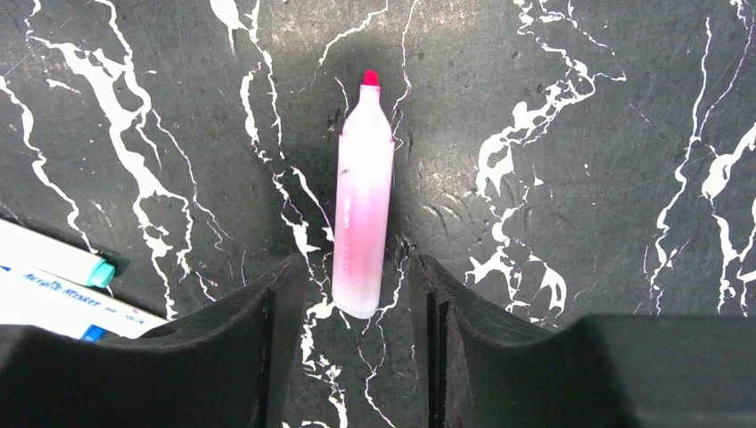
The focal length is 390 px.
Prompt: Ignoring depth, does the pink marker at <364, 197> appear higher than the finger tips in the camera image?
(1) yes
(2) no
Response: (1) yes

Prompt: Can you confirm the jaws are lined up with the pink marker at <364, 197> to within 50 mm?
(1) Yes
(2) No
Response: (1) Yes

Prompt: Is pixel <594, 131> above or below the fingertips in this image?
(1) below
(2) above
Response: (2) above

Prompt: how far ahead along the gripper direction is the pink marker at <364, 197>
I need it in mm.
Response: 6 mm

